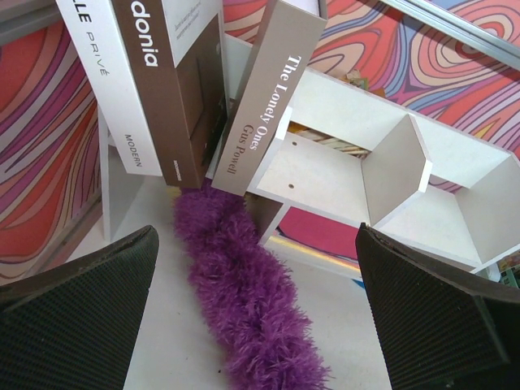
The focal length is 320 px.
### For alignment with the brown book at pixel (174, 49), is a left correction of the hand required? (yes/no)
Yes

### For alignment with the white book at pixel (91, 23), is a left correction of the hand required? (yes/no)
Yes

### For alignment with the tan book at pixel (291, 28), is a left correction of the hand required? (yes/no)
No

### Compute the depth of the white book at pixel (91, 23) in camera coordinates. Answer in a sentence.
The depth is 9.6 in.

